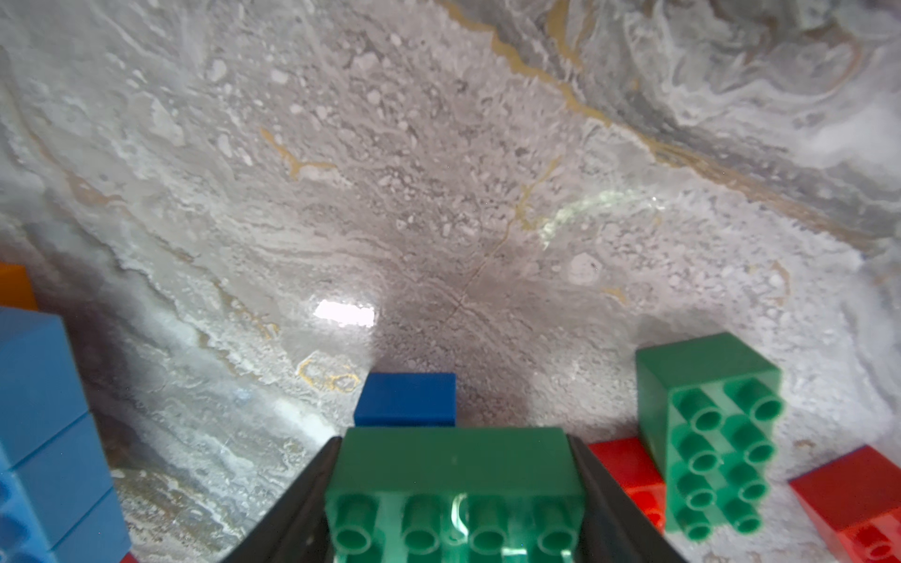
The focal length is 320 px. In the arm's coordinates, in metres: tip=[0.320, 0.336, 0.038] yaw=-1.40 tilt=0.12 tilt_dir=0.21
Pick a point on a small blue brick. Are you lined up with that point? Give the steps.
Small blue brick: at (404, 399)
Where the gripper would land: (453, 456)
Offset right in the picture ≈ -0.016 m
Offset up in the picture ≈ 0.010 m
Picture right, in the arm's axes = (cos(yaw), sin(yaw)) = (cos(-1.40), sin(-1.40)) = (0.170, -0.985)
Picture up, in the arm's axes = (-sin(yaw), cos(yaw)) = (0.985, 0.170)
Move = offset right × picture right + offset up × picture up = -0.016 × (0.170, -0.985) + 0.010 × (0.985, 0.170) = (0.007, 0.017) m
New position = tip + move = (0.320, 0.336) + (0.007, 0.017) = (0.327, 0.353) m
Length of the move = √(0.007² + 0.017²) = 0.018 m
Lined up (within 0.02 m)? 0.018 < 0.02, so yes
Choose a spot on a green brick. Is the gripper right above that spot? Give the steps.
Green brick: at (454, 482)
Where the gripper would land: (453, 456)
Offset right in the picture ≈ 0.001 m
Offset up in the picture ≈ 0.009 m (measured in the arm's xy plane; from this camera angle, the point appears below the landing spot)
Picture right, in the arm's axes = (cos(yaw), sin(yaw)) = (cos(-1.40), sin(-1.40)) = (0.170, -0.985)
Picture up, in the arm's axes = (-sin(yaw), cos(yaw)) = (0.985, 0.170)
Move = offset right × picture right + offset up × picture up = 0.001 × (0.170, -0.985) + 0.009 × (0.985, 0.170) = (0.009, 0.001) m
New position = tip + move = (0.320, 0.336) + (0.009, 0.001) = (0.329, 0.337) m
Length of the move = √(0.009² + 0.001²) = 0.009 m
Lined up (within 0.02 m)? 0.009 < 0.02, so yes
